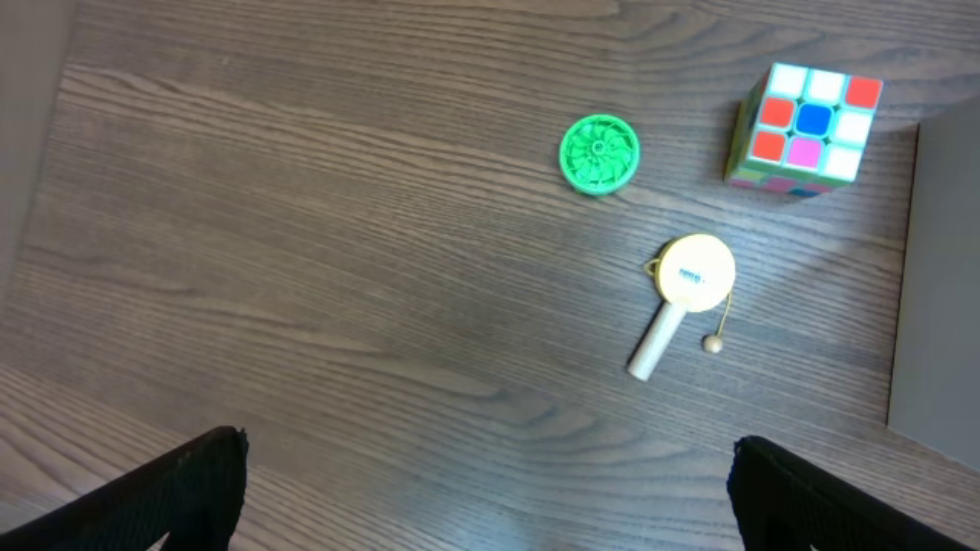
Taking the green disc as reference, does the colour cube located at (806, 129) lie to the right or left of it in the picture? Answer: right
State which way the cream paddle toy must move sideways for it to be horizontally centred in the photo. Answer: left
After a forward step of 10 centimetres, would the gripper's fingertips sit short of the green disc? Answer: Yes
Assuming the colour cube located at (806, 129) stays put, should the cream paddle toy be carried down or up in the picture to reach it? Answer: up
Answer up or down. In the frame, which way is the cream paddle toy from the green disc? Answer: down
Quick check: if the gripper pushes 9 centimetres straight ahead, do the fingertips stop short of the colour cube located at (806, 129)? Answer: Yes
